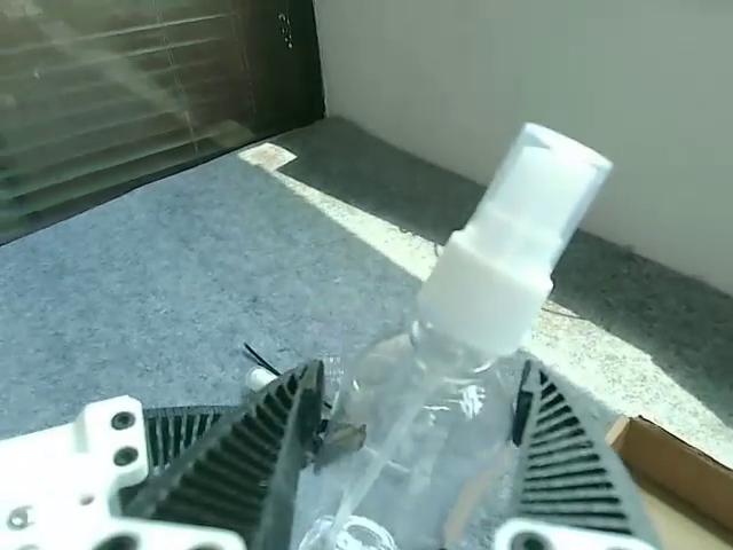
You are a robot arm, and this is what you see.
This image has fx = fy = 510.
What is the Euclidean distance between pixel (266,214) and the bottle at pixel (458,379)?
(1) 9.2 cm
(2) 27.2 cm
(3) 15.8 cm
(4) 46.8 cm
4
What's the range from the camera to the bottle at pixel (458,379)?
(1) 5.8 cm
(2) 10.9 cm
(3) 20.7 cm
2
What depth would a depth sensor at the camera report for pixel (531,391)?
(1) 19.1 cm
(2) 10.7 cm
2
